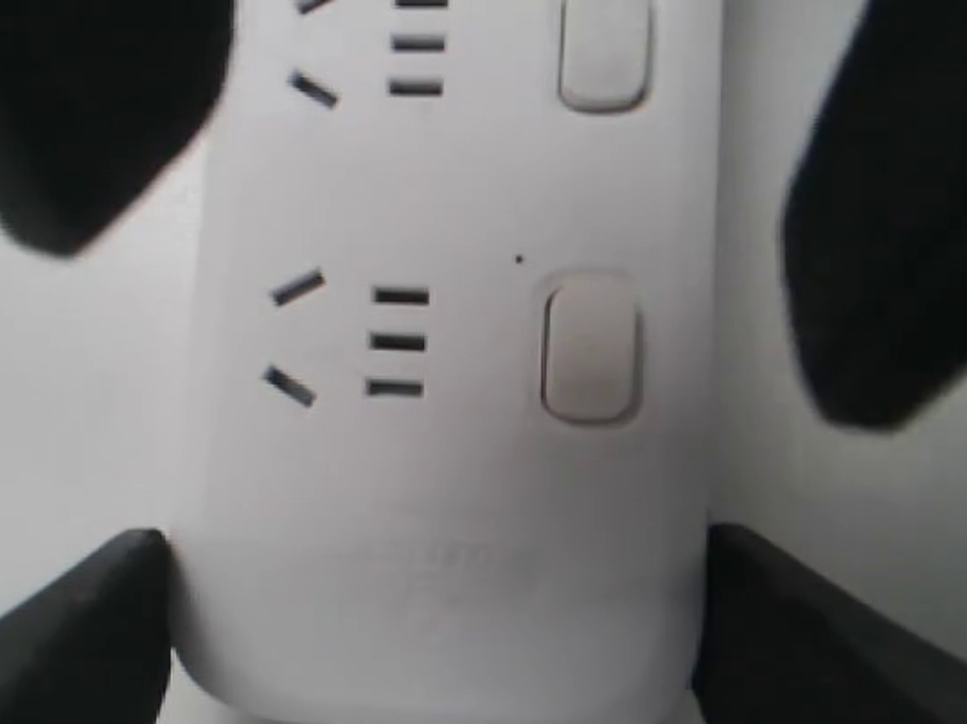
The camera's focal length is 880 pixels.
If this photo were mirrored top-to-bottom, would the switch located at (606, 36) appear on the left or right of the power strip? Right
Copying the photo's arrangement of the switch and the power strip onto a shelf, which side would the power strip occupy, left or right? Left
